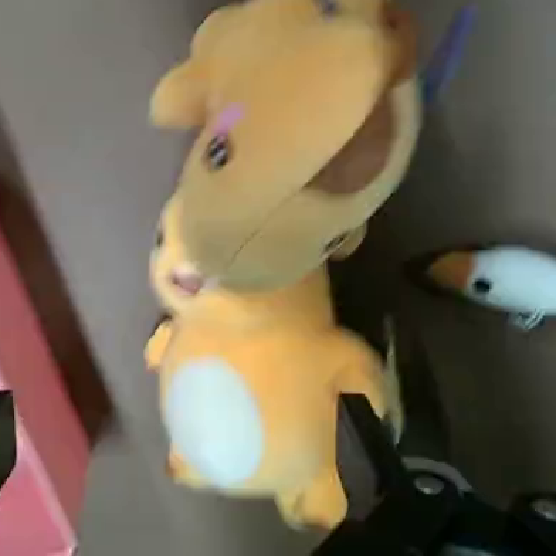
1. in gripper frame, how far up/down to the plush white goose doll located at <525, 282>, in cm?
2.6 centimeters down
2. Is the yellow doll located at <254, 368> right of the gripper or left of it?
right
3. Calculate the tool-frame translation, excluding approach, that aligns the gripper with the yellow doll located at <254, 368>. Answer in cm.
3.4 centimeters right, then 6.4 centimeters down
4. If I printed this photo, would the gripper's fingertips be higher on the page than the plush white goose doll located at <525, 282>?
no
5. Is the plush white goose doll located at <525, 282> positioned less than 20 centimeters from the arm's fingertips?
no
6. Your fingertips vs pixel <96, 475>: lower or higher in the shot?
higher
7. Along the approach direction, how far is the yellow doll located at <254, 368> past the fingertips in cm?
about 18.4 centimeters
